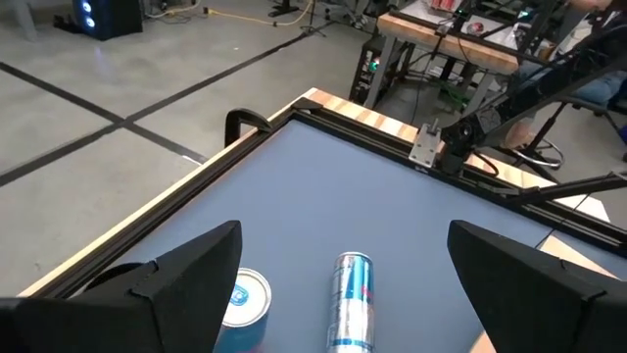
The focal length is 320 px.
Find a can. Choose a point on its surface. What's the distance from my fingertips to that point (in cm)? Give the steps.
Where the fingertips would meet: at (345, 235), depth: about 11.0 cm
Can: at (351, 327), depth: about 34.2 cm
Forward = object depth - fingertip depth = 34.2 - 11.0 = 23.2 cm
Right of the fingertips: about 2.7 cm
Down from the fingertips: about 14.1 cm
Total distance = sqrt(forward^2 + right^2 + down^2) = sqrt(23.2^2 + 2.7^2 + 14.1^2) = 27.3 cm
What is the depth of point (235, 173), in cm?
56.9
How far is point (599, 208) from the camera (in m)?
0.70
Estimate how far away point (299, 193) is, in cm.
56.1
